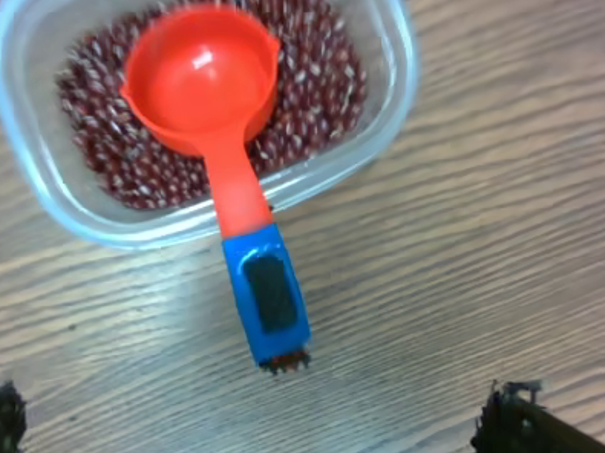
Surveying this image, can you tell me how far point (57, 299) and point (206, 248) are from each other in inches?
3.32

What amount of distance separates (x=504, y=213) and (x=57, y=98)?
0.231m

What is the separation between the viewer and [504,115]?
27.6 cm

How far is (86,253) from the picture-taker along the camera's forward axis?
0.254m

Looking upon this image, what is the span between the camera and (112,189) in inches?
8.87

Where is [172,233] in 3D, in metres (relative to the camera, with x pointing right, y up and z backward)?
(-0.051, -0.003, -0.189)

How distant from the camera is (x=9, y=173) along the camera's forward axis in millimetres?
248

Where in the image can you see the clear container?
(109, 215)

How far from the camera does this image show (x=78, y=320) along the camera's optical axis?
0.255 meters

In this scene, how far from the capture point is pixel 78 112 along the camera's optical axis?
0.720 feet

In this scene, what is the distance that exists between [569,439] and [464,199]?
0.207 meters

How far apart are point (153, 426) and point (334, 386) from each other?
3.97 inches

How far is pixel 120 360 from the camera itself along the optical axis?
0.847 feet

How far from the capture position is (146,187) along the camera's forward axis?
0.758 ft

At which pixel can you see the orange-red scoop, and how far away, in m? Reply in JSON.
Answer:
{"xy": [206, 69], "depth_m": 0.225}

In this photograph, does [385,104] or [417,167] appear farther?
[417,167]

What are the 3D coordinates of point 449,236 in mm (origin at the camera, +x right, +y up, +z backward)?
(77, -5, -274)

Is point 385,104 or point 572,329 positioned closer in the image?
point 385,104

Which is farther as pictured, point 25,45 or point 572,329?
point 572,329
